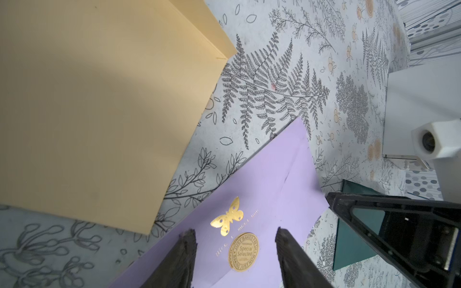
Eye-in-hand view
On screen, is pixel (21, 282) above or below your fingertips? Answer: below
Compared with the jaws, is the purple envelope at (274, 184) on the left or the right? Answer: right
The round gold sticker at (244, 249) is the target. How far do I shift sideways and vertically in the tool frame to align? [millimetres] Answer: right 8 / down 33
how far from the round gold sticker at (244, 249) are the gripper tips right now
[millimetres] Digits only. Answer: 37
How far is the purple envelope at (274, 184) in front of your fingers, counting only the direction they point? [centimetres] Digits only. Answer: 4.9
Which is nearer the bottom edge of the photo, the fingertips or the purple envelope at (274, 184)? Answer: the fingertips
